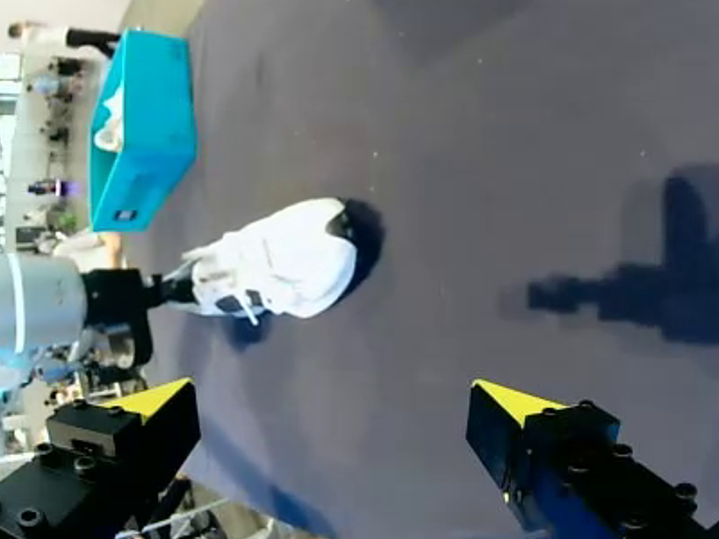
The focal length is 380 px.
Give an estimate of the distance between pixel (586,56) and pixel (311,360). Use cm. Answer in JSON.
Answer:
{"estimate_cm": 40.8}
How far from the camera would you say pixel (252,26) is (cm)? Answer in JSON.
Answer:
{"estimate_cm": 46.5}
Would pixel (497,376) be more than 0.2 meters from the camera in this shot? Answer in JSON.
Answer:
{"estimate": true}
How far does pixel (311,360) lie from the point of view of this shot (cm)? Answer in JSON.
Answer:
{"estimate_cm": 43.1}
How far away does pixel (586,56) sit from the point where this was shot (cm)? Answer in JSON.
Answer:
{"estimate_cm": 20.7}
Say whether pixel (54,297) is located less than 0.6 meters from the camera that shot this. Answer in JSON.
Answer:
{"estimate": true}
